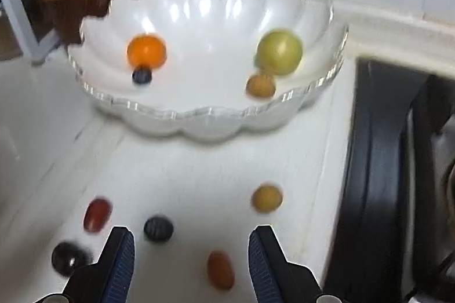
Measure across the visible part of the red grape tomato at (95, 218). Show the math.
Real span ≈ 3.0 cm
Edge pixels: (90, 233), (104, 197)
Apparent span = √((104 − 90)² + (233 − 197)²) = 39 px
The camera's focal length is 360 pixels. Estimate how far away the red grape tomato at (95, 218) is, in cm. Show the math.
Depth = focal length × real span / apparent span = 360 × 3.0 / 39 = 27.7 cm
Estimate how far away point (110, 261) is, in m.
0.097
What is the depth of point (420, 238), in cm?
19.2
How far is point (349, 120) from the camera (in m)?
0.324
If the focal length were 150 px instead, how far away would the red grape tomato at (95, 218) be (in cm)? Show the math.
Depth = focal length × real span / apparent span = 150 × 3.0 / 39 = 11.5 cm
